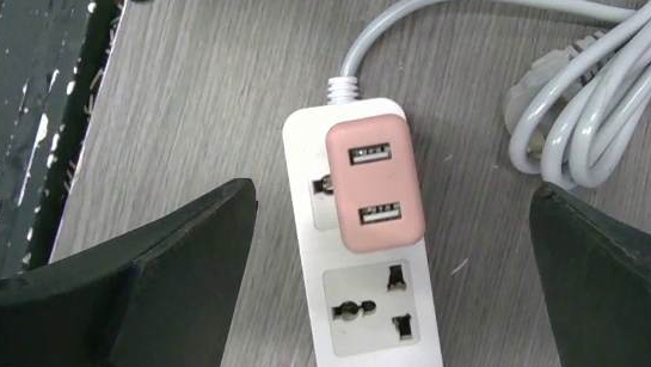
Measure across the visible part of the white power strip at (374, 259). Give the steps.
Physical span ≈ 4.7 cm
Opposite edges: (303, 270), (425, 252)
Span in pixels = √((425 - 303)² + (270 - 252)²) = 123 px
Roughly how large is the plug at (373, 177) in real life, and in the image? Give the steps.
Physical span ≈ 3.9 cm
Opposite edges: (364, 119), (386, 248)
Span in pixels = √((386 - 364)² + (248 - 119)²) = 131 px
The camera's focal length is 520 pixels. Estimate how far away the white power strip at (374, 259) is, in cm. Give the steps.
Depth = focal length · physical span / span in pixels = 520 · 4.7 / 123 = 19.9 cm
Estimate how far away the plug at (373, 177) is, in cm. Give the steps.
Depth = focal length · physical span / span in pixels = 520 · 3.9 / 131 = 15.5 cm
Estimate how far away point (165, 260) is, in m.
0.09
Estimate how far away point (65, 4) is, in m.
0.23
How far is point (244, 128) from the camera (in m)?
0.23
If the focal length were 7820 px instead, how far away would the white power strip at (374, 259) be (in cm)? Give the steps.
Depth = focal length · physical span / span in pixels = 7820 · 4.7 / 123 = 298.8 cm
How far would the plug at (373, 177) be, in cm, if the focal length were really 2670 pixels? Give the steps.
Depth = focal length · physical span / span in pixels = 2670 · 3.9 / 131 = 79.5 cm
